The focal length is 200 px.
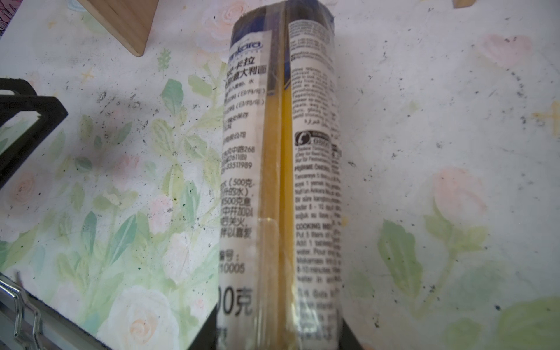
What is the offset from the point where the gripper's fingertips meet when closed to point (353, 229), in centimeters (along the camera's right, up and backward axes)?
(6.7, 1.5, -7.0)

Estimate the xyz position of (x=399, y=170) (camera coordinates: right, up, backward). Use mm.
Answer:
(106, 11, -166)

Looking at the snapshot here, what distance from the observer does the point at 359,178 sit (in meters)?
0.172

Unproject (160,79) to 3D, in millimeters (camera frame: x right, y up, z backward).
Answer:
(-151, 131, -260)

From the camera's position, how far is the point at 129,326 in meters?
0.193

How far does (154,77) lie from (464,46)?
0.345m

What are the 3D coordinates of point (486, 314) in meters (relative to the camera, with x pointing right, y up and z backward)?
(0.145, -0.082, -0.133)

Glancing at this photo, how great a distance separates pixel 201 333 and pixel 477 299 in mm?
183

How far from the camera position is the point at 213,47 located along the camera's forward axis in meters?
0.251

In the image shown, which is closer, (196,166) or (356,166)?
(356,166)

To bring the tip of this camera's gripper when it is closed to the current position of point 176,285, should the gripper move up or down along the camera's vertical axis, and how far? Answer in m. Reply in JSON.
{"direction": "down", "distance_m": 0.040}

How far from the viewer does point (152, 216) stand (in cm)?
21.5

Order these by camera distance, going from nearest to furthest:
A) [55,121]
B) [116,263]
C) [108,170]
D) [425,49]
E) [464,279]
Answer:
[464,279], [55,121], [425,49], [116,263], [108,170]

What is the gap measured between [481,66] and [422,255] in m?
0.163

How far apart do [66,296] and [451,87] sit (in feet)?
1.437

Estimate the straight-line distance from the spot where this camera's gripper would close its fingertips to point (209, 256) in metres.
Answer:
0.114

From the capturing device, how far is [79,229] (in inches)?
9.28

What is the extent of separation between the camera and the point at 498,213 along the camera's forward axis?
5.67 inches

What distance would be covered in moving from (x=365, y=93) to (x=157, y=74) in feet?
0.857

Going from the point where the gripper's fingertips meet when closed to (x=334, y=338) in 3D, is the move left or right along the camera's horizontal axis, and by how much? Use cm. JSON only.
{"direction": "right", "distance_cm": 1.9}

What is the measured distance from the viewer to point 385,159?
0.171 m

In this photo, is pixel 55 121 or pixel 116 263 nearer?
pixel 55 121

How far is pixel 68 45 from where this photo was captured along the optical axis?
333 mm

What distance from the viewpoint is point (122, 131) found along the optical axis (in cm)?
25.5

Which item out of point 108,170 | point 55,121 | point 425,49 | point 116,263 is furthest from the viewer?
point 108,170

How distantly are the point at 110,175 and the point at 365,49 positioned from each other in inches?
12.69
